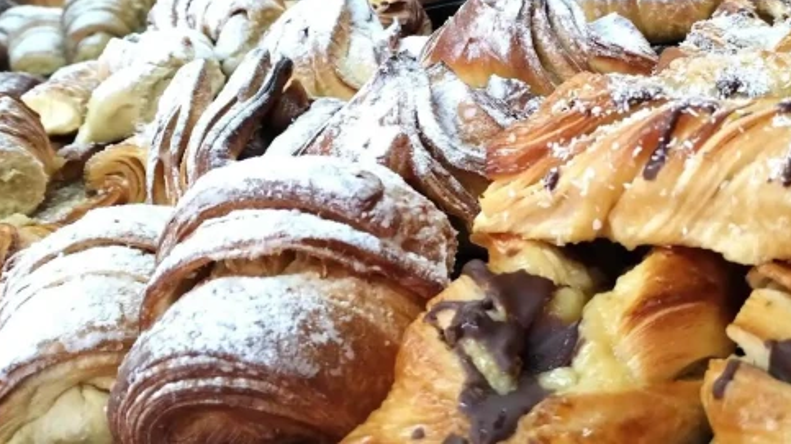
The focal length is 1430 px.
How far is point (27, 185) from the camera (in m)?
0.88
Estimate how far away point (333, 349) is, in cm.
53.9
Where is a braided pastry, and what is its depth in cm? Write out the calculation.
Location: (534, 36)
Opposite edges: (436, 31), (649, 45)
Size in the image = √((649 − 436)² + (45 − 31)²) = 213 px
True size ≈ 11.3 cm
Distance = focal length × true size ÷ size in the image = 1430 × 11.3 ÷ 213 = 75.9 cm
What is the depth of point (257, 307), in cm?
54.4
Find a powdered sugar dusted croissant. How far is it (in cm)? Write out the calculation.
Location: (416, 133)
Opposite edges: (289, 133), (485, 143)
Size in the image = √((485 − 289)² + (143 − 133)²) = 196 px
True size ≈ 9.2 cm
Distance = focal length × true size ÷ size in the image = 1430 × 9.2 ÷ 196 = 67.1 cm
